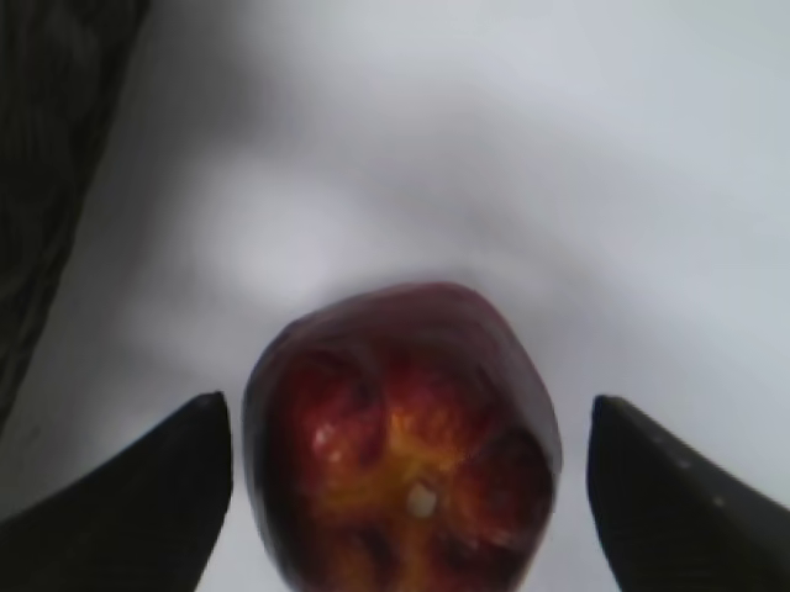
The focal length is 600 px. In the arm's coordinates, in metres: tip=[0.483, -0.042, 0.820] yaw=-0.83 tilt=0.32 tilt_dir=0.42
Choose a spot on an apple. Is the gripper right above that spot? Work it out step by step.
Apple: pixel (400, 433)
Going straight down, the gripper lands at: (410, 442)
Gap right in the picture ~ -0.003 m
Gap up in the picture ~ 0.008 m
Picture right, in the arm's axes = (cos(yaw), sin(yaw)) = (cos(-0.83), sin(-0.83)) = (0.675, -0.738)
Picture up, in the arm's axes = (-sin(yaw), cos(yaw)) = (0.738, 0.675)
Move = gap right * picture right + gap up * picture up = -0.003 * (0.675, -0.738) + 0.008 * (0.738, 0.675) = (0.004, 0.008) m
New position = tip + move = (0.483, -0.042) + (0.004, 0.008) = (0.487, -0.034) m
Length of the move = sqrt(0.004**2 + 0.008**2) = 0.009 m
Lined up (within 0.02 m)? 0.009 < 0.02, so yes
